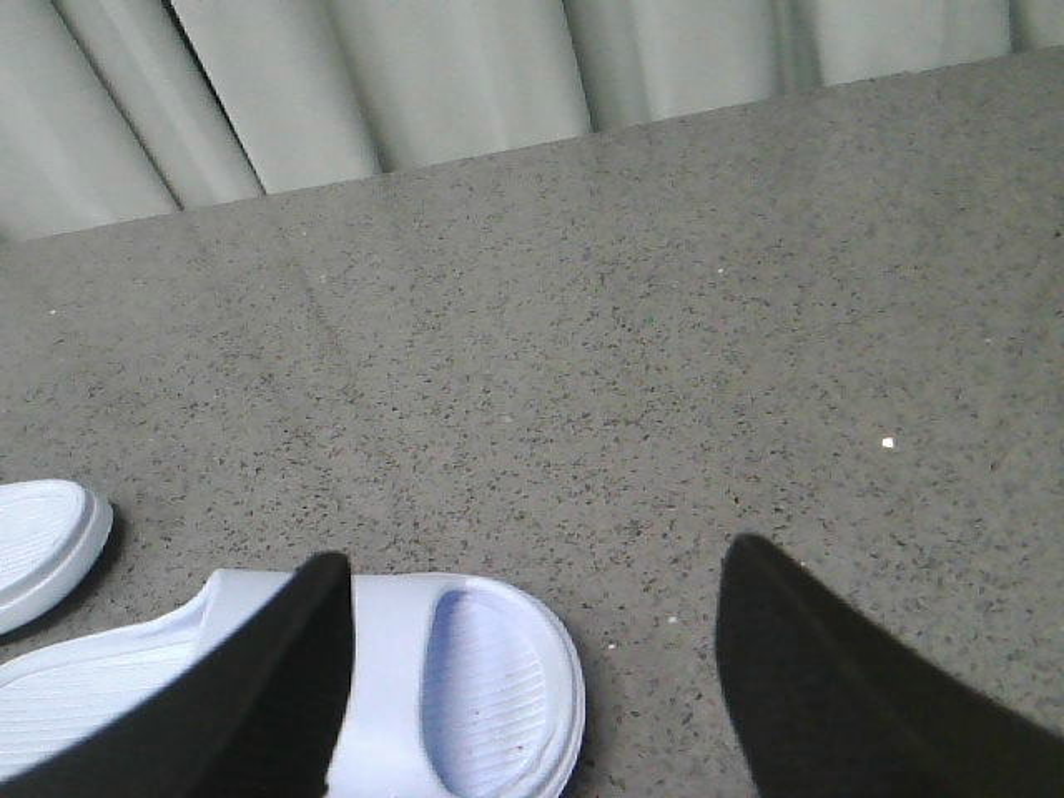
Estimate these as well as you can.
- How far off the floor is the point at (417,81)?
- 56mm.
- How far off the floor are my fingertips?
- 171mm.
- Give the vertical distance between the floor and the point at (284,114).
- 59mm.
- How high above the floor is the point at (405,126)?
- 25mm.
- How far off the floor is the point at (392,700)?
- 43mm.
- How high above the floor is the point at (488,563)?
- 0mm.
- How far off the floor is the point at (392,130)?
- 24mm.
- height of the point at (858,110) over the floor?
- 0mm.
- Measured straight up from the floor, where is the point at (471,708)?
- 16mm.
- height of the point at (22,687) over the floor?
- 22mm.
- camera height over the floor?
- 271mm.
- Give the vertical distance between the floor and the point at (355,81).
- 65mm.
